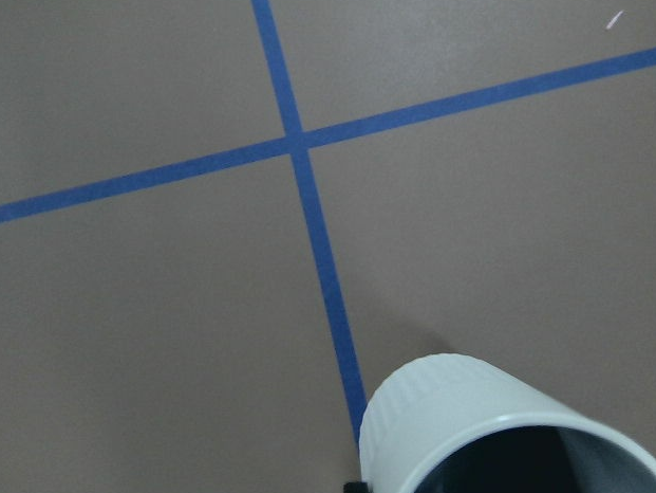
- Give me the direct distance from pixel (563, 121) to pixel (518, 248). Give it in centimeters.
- roughly 7.3 cm
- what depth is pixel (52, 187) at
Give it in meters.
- 0.271 m or so.
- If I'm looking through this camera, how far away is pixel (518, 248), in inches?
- Looks like 9.8 in.
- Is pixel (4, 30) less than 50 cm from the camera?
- yes
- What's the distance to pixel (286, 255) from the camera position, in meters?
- Somewhere near 0.257 m.
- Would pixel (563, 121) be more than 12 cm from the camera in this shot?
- yes
